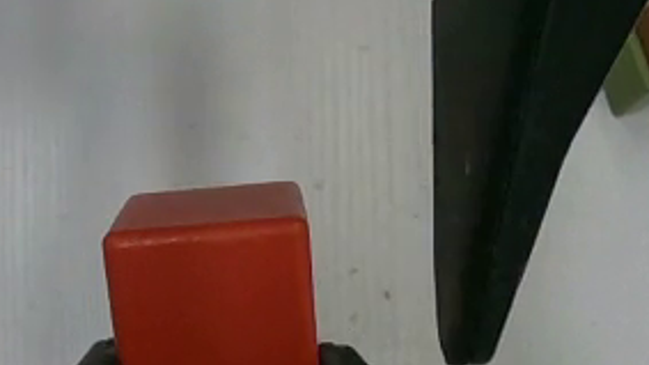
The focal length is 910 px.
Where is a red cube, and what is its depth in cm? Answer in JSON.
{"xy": [207, 265], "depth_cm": 13.3}
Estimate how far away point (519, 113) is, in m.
0.118
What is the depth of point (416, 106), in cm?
36.3
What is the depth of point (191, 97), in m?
0.361
